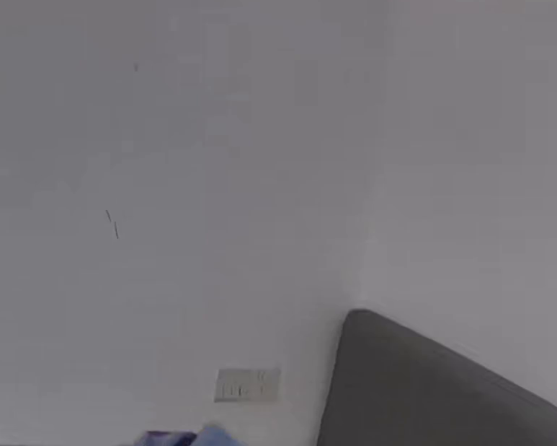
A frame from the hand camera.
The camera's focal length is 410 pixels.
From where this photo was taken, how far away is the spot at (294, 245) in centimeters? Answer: approximately 109.7 cm
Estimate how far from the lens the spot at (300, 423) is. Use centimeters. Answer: approximately 114.5 cm
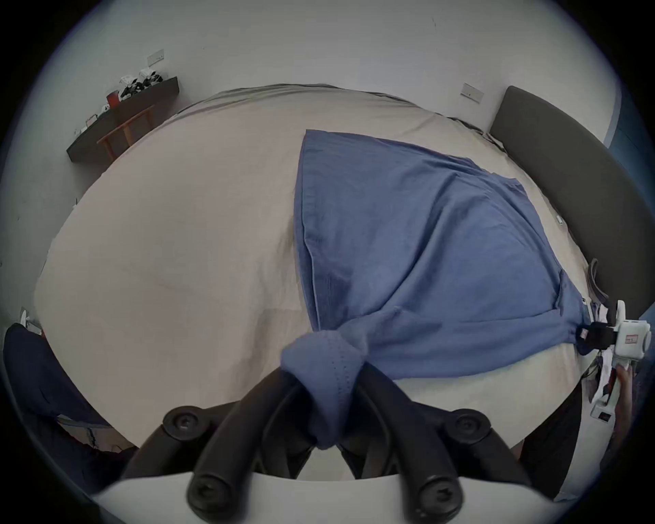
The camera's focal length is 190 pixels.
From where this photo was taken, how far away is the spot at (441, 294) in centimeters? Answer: approximately 19.0 cm
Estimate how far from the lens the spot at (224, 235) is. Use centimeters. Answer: approximately 20.8 cm
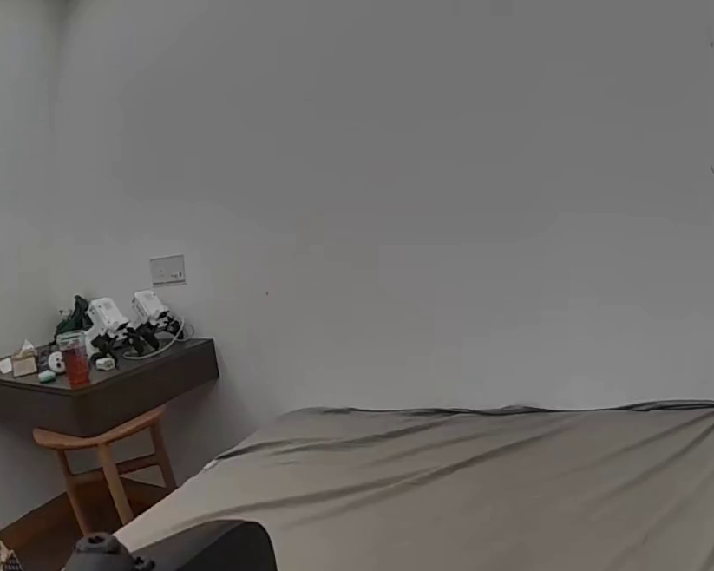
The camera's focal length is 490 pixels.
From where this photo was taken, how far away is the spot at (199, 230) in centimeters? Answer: approximately 170.3 cm
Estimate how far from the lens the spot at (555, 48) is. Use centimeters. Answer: approximately 118.4 cm
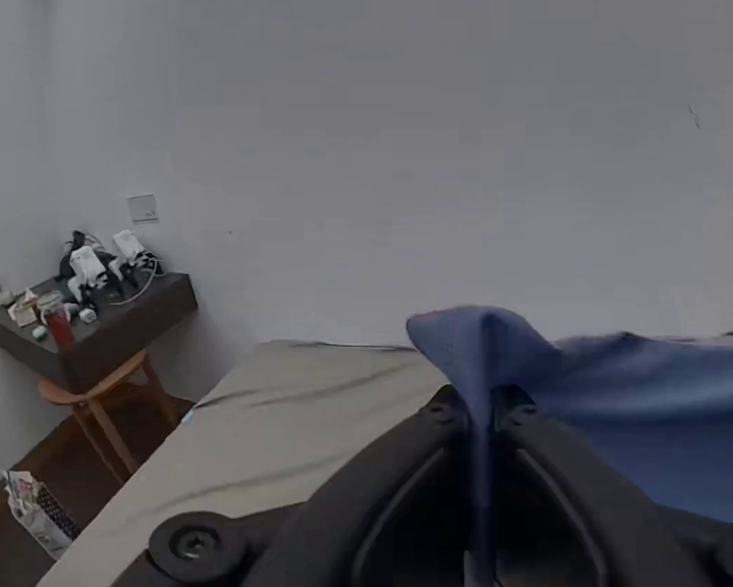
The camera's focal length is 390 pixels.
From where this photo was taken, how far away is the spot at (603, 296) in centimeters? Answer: approximately 93.4 cm
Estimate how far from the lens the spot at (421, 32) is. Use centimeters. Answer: approximately 81.2 cm
